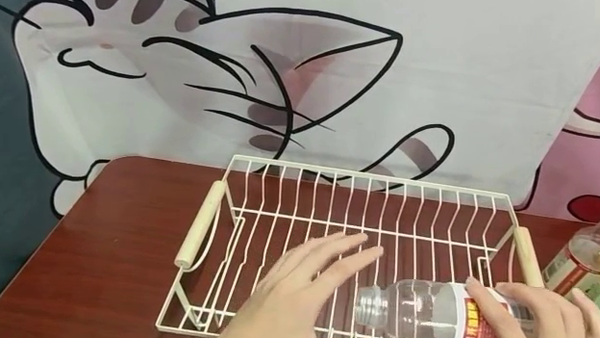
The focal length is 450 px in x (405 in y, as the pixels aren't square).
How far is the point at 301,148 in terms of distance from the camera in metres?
0.749

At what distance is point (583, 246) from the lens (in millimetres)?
593

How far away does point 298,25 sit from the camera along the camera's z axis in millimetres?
584

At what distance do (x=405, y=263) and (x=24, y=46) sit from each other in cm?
61.3

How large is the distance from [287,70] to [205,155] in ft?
0.816

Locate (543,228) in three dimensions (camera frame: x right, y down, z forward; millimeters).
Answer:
(421, 114, 761)

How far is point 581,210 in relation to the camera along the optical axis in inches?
29.31

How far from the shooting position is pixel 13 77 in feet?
1.785

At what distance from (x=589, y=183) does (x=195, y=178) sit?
25.86 inches

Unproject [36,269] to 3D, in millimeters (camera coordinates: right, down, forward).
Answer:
(-353, 148, 624)

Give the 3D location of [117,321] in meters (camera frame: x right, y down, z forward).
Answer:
(-0.225, 0.207, 0.571)

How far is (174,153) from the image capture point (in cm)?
80.2

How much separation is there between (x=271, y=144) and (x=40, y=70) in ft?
1.138

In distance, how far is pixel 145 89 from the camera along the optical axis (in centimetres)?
71.4

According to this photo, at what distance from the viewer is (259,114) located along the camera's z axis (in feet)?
2.304

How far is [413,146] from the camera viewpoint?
701 mm
